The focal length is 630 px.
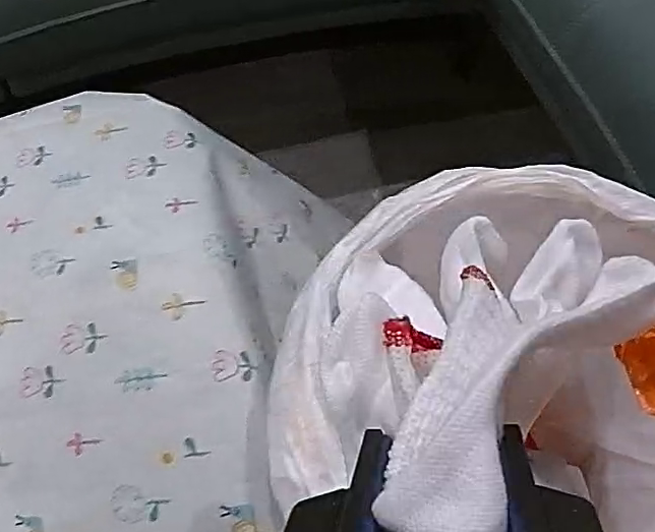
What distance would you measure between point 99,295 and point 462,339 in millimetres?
220

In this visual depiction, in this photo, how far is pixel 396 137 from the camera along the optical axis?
38.09 inches

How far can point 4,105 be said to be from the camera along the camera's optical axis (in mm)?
806

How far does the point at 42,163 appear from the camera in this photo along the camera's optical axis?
1.150 ft

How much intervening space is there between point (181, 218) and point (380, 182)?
62.1 cm

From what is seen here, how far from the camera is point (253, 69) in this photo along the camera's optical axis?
3.410 feet

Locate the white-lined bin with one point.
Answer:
(652, 224)

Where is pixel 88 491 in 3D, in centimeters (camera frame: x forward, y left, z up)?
(24.8, 10.7, -9.6)

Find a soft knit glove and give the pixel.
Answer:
[454,468]

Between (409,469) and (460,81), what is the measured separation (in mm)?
1021

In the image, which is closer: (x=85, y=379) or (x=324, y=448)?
(x=324, y=448)

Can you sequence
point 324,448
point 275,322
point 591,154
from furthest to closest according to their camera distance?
point 591,154
point 275,322
point 324,448

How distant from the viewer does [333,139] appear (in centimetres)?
96.2

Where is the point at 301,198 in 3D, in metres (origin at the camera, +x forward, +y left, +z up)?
(0.459, 0.019, 0.049)

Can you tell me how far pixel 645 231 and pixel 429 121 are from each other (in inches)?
28.50

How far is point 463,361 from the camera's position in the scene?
0.425ft

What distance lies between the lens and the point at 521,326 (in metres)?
0.14

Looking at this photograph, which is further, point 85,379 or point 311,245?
point 311,245

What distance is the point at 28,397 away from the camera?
271mm
